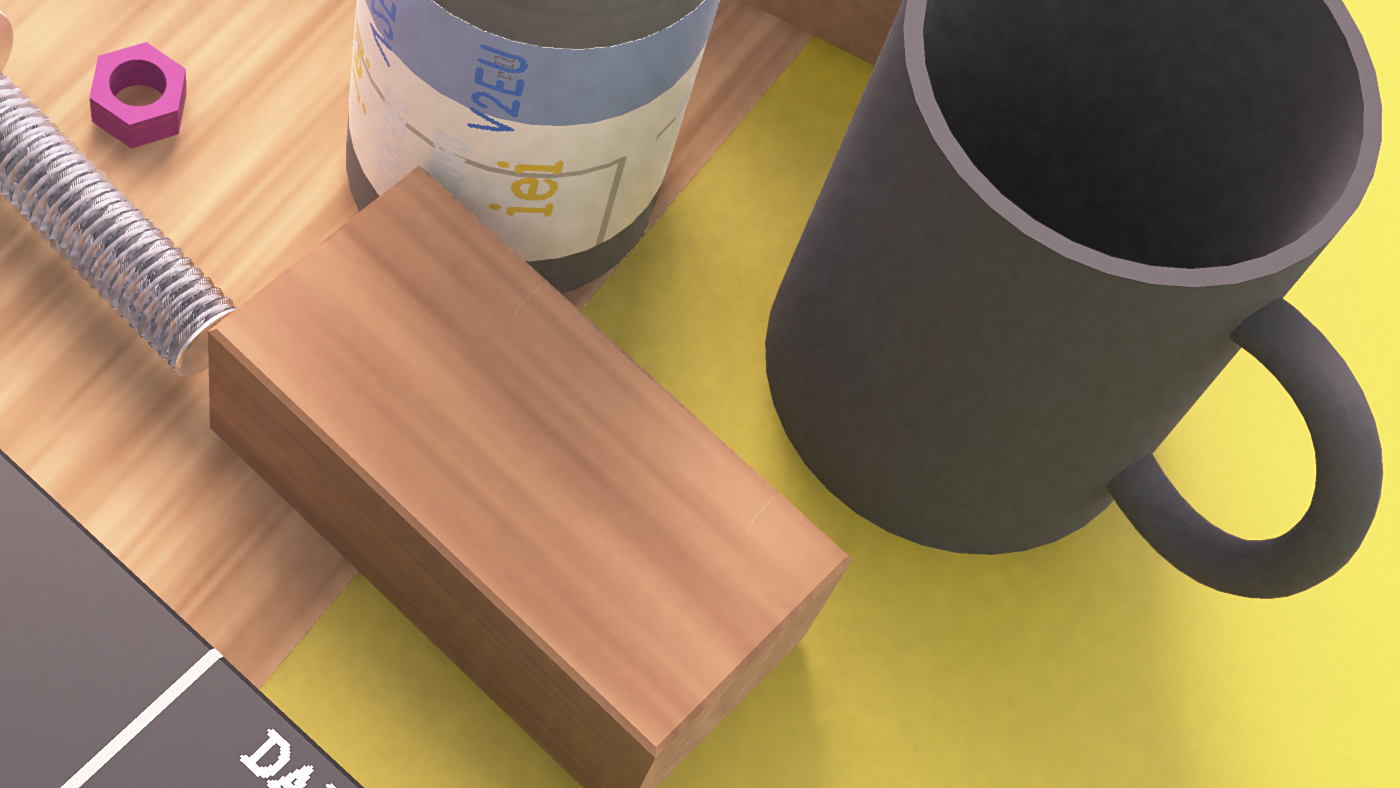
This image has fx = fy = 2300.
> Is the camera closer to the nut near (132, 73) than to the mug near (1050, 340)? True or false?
False.
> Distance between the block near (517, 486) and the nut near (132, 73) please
0.123 m.
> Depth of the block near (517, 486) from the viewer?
0.368 m.
